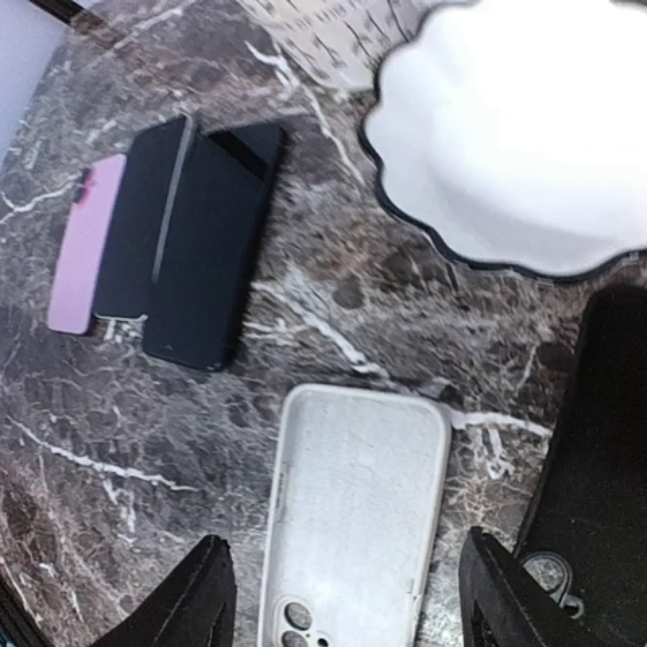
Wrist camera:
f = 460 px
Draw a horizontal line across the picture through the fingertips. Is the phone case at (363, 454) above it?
Yes
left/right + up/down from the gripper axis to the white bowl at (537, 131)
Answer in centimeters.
right: 8.2; up: 8.7
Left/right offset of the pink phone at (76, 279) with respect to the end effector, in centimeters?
left: 21.2
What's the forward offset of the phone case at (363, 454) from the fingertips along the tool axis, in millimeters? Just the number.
90
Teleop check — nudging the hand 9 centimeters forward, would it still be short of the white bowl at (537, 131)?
Yes
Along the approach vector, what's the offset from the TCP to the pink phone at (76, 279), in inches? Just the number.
9.4
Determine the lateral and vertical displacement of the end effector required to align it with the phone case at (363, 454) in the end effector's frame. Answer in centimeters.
right: 0.7; down: 4.8
